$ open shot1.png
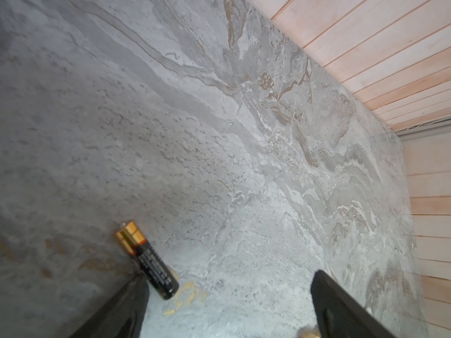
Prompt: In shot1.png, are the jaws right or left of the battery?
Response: Right

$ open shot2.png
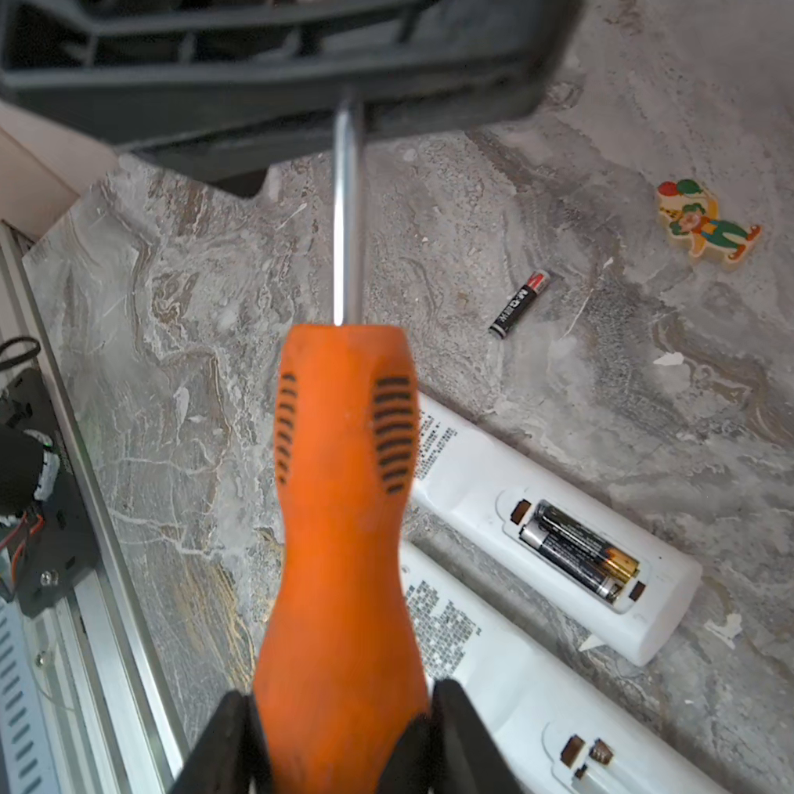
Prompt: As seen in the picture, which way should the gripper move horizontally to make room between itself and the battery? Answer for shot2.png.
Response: Left

